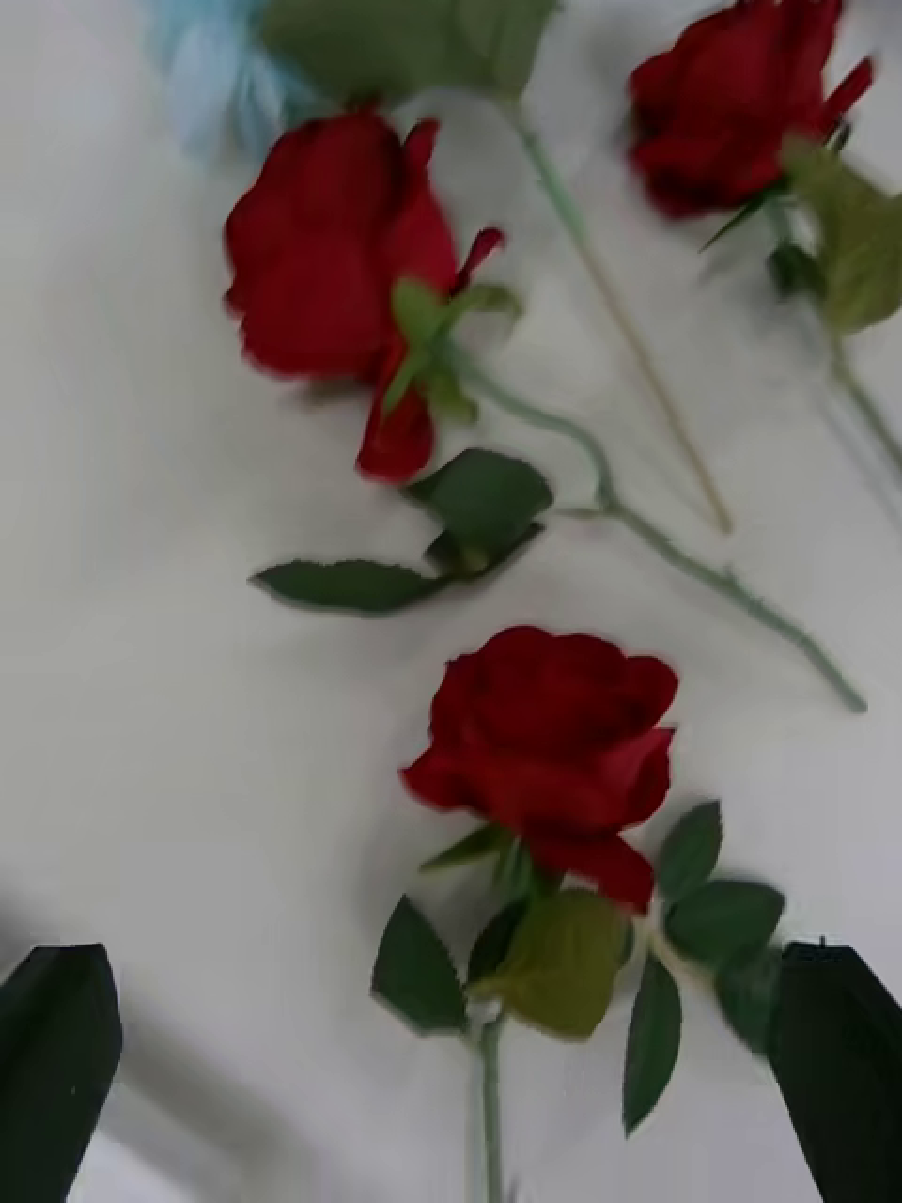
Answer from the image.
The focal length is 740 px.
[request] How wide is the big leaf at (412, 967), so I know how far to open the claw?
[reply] The big leaf at (412, 967): about 2.7 cm.
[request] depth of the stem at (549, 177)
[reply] The camera is 28.2 cm from the stem at (549, 177).
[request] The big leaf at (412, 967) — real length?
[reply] It's 3.9 cm long.
